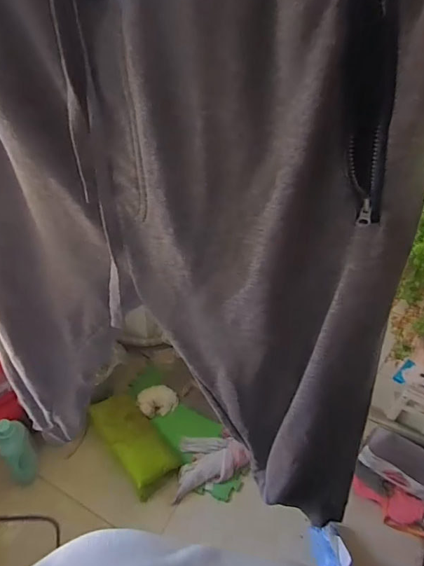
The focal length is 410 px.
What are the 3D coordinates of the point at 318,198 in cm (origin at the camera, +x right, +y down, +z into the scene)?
(7.3, -5.8, 27.9)

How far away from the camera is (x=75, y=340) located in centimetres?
50.3

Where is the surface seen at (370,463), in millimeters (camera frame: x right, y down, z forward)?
(610, 695, 1533)

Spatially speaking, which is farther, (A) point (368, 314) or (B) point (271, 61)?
(A) point (368, 314)

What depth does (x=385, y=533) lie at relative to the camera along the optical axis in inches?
57.97

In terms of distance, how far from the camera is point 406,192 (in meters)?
0.263

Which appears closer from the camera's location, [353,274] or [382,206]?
[382,206]

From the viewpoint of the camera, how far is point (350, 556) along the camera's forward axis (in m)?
1.264

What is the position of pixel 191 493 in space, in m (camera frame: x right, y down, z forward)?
(-0.074, 0.766, 1.455)

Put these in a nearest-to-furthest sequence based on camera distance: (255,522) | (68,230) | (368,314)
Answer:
(368,314) < (68,230) < (255,522)

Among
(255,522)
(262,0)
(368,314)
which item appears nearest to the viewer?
(262,0)

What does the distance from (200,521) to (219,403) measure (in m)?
1.145

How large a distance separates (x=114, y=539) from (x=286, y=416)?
22.2cm

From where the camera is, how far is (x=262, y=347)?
0.404 meters

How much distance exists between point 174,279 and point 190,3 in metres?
0.215

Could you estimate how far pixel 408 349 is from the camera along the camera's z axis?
1119 millimetres

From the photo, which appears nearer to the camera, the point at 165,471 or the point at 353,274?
the point at 353,274

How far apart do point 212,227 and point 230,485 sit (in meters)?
1.400

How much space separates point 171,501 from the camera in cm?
143.1

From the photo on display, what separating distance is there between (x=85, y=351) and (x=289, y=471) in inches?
11.86

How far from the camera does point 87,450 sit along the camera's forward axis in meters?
1.536

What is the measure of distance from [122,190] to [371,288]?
0.698 feet

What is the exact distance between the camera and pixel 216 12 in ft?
0.773
